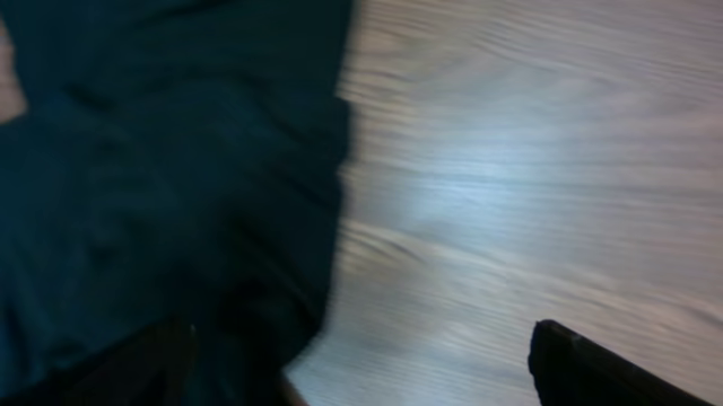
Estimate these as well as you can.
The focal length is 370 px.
From where the picture was taken, the surface at (72, 129) is about 24.8 cm away.
The distance from the camera to the surface at (656, 271) is 22.9 cm.
The distance between the camera and the surface at (150, 52) comes out to 24.4 cm.
The surface at (498, 89) lies at roughly 23.2 cm from the camera.
By my estimate, the surface at (92, 296) is 24.8 cm from the camera.
